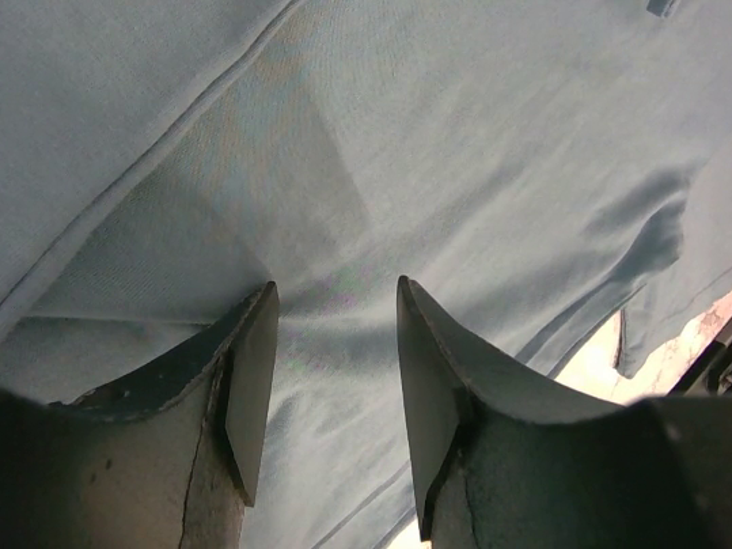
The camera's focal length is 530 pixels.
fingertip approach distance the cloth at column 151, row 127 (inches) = 0.3
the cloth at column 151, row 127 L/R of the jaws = left
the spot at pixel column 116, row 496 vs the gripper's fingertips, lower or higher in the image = lower
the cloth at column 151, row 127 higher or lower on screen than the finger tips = higher
